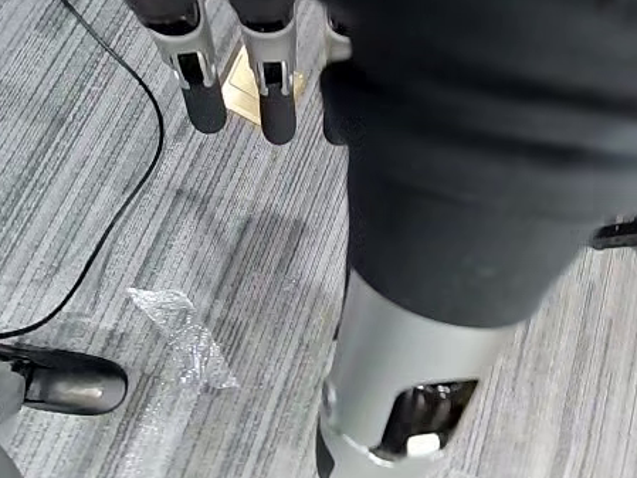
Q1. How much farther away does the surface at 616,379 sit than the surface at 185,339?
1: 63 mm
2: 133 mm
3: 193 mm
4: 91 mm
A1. 2: 133 mm

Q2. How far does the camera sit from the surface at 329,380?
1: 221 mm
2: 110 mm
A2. 2: 110 mm

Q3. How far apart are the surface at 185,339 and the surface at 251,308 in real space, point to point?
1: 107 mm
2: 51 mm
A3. 1: 107 mm

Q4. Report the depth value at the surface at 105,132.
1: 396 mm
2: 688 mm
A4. 2: 688 mm

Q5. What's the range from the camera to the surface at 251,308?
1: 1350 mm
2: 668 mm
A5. 2: 668 mm

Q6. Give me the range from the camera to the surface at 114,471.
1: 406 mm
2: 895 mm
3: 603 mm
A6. 3: 603 mm

